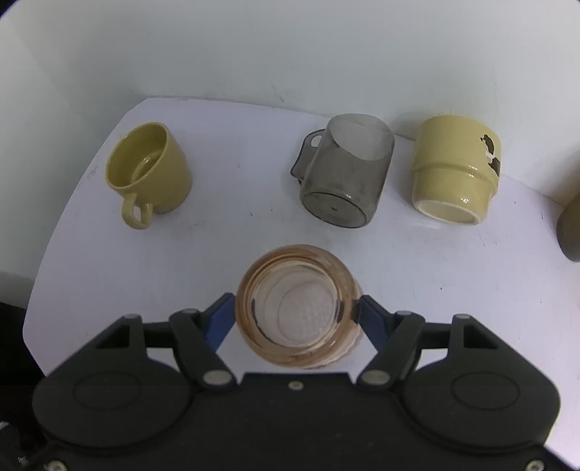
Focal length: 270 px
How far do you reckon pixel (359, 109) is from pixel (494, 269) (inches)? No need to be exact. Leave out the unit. 9
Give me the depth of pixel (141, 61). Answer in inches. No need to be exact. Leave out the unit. 12
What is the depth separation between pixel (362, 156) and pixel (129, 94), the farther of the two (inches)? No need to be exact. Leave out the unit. 6
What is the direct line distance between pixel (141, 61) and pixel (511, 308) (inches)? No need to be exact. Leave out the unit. 23
